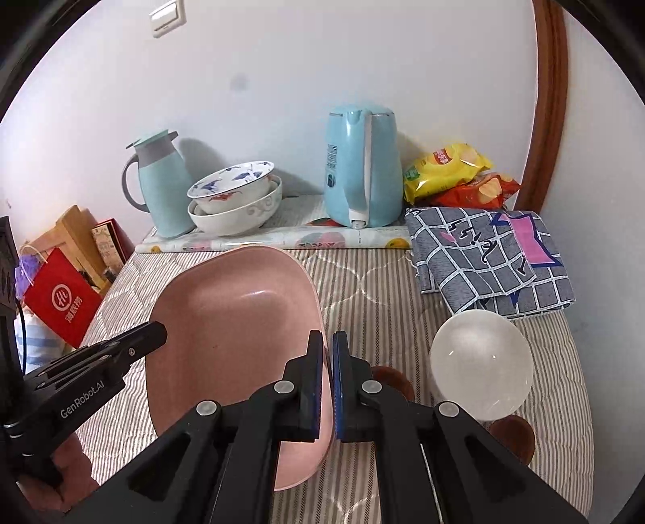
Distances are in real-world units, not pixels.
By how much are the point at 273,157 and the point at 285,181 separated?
2.56 inches

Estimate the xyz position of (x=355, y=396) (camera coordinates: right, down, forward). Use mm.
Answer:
(9, 41, 76)

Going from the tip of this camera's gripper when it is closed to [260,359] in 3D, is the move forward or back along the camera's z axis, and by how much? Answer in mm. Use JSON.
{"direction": "forward", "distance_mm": 24}

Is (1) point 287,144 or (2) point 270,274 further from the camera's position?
(1) point 287,144

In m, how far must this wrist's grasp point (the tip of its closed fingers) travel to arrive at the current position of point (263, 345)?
0.052

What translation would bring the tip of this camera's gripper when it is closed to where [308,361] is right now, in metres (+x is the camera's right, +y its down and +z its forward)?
(-0.009, -0.003, -0.036)

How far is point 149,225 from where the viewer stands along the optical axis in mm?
642

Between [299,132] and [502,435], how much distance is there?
58.9 centimetres

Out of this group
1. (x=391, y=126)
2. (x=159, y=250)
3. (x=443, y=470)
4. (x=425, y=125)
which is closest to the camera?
(x=443, y=470)

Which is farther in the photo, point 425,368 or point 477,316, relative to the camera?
point 425,368

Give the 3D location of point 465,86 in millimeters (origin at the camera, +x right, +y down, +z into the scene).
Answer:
(275, -377, 330)

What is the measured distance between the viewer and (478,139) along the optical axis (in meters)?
0.408

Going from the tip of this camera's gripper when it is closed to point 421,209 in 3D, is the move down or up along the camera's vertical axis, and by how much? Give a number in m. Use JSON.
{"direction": "up", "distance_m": 0.137}

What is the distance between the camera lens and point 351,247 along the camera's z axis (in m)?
0.392

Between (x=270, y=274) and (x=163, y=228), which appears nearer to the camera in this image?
(x=270, y=274)

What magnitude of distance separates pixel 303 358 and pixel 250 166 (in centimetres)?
50.4

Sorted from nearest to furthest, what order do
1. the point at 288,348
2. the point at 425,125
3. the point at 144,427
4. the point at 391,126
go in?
1. the point at 288,348
2. the point at 144,427
3. the point at 391,126
4. the point at 425,125

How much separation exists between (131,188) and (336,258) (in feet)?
2.180

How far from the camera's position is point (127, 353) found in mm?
98

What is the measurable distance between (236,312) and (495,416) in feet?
0.785

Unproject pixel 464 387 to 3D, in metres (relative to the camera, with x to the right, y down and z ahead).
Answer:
(0.149, 0.124, 0.221)

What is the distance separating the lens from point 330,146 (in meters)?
0.361

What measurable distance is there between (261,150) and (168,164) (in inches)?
8.14

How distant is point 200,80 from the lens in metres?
0.354

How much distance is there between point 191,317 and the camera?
6.61 inches

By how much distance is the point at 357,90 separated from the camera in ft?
1.244

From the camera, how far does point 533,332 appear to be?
256 mm
